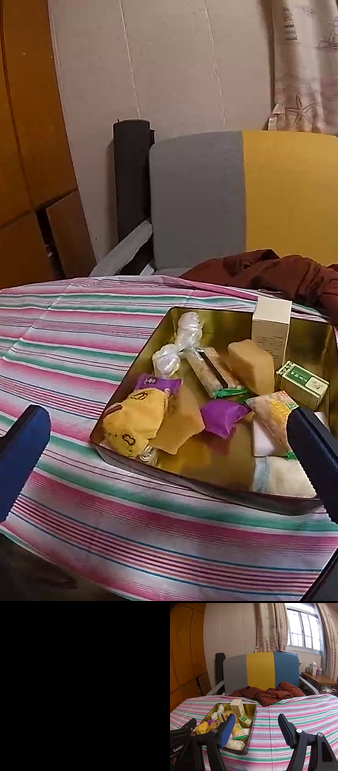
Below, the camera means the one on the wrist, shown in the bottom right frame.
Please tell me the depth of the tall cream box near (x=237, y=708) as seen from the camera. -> 0.384 m.
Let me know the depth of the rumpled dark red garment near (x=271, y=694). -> 0.562 m.
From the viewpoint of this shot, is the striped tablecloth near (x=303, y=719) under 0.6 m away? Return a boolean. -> True
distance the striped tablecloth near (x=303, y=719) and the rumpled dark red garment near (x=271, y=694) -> 0.286 m.
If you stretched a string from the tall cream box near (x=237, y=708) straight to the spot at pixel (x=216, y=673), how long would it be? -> 1.075 m.
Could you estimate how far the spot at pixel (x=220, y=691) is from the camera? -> 1.287 m.
